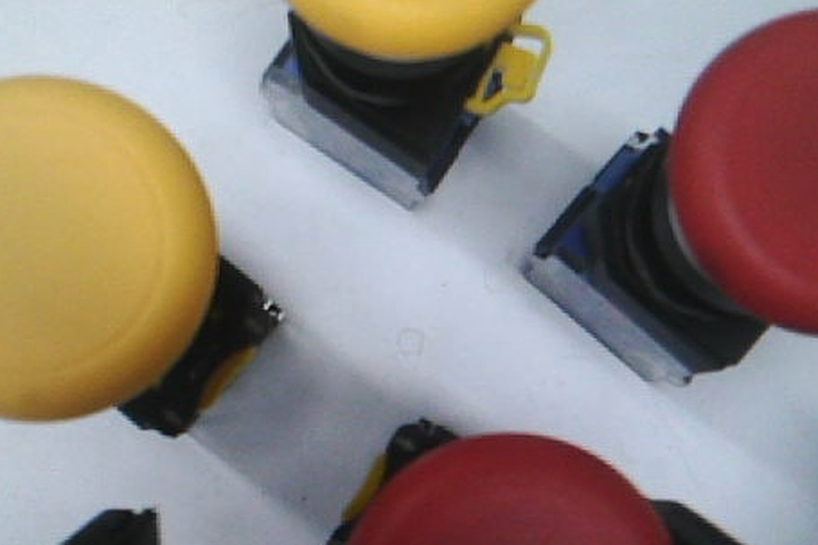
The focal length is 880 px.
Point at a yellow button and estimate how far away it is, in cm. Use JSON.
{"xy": [40, 236], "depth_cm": 9.5}
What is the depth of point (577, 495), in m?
0.096
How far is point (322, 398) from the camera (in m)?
0.171
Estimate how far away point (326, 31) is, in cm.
10.5
